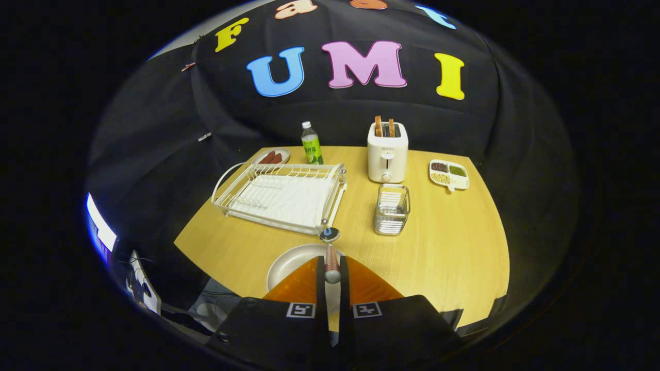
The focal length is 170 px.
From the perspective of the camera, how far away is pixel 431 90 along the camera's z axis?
50.1cm

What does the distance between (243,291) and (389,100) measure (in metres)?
0.884

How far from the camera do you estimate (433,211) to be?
0.384 metres

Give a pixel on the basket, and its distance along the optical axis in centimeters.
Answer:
(392, 208), 39.4 centimeters

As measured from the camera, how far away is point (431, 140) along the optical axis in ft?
2.215

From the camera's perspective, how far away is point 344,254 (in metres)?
0.333

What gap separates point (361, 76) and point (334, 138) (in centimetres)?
36.8

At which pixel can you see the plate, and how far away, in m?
(289, 263), 0.319 m

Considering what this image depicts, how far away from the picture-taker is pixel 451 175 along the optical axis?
45.1cm

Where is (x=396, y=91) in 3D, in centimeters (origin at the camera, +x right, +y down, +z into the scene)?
(25.8, -47.8, 54.8)

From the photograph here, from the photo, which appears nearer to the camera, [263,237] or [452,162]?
[263,237]

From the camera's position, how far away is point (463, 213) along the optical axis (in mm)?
355

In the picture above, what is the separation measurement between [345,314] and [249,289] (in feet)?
1.129

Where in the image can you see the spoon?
(331, 252)

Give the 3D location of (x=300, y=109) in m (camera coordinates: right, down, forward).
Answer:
(-0.158, -0.444, 0.692)

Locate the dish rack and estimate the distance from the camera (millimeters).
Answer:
(283, 195), 515 millimeters

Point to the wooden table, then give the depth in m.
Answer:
(443,247), 0.299 m

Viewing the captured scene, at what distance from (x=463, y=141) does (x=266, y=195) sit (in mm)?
926

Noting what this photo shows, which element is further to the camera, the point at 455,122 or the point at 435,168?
the point at 455,122

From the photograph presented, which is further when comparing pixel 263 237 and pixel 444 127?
pixel 444 127

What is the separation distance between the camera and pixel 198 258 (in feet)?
1.131

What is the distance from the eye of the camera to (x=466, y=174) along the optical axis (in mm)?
443
